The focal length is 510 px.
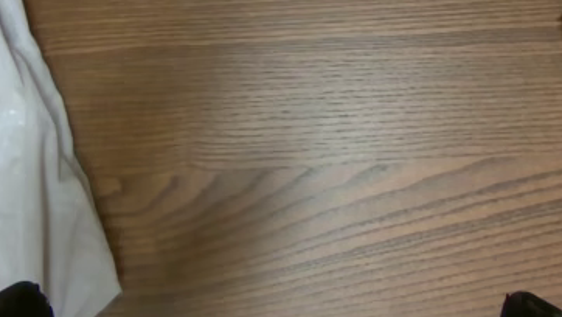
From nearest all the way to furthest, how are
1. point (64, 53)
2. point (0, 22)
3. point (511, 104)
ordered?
1. point (0, 22)
2. point (64, 53)
3. point (511, 104)

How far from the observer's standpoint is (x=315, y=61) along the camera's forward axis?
0.356m

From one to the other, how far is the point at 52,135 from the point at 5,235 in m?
0.068

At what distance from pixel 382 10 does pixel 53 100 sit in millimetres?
236

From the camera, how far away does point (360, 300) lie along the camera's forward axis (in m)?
0.364

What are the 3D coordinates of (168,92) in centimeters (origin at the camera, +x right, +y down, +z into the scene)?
(-7.9, -4.6, 35.0)

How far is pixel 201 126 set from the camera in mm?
352

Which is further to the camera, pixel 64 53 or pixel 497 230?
pixel 497 230

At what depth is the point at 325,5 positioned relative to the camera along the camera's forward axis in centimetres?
35.5

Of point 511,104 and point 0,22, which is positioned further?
point 511,104

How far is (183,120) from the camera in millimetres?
351

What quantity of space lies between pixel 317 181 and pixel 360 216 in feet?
0.132

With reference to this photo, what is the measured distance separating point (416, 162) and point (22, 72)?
0.272 meters

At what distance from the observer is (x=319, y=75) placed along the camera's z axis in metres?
0.357

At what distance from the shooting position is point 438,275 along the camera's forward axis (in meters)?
0.367

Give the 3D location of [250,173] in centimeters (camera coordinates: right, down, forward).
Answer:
(-2.1, 1.0, 35.6)

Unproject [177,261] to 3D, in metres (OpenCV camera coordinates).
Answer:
(-0.072, 0.071, 0.354)

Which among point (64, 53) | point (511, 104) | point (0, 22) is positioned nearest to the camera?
point (0, 22)

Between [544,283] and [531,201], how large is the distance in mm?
61

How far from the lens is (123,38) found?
347 millimetres

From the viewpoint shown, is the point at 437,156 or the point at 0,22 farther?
the point at 437,156

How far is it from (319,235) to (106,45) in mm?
200

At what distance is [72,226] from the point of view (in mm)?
326
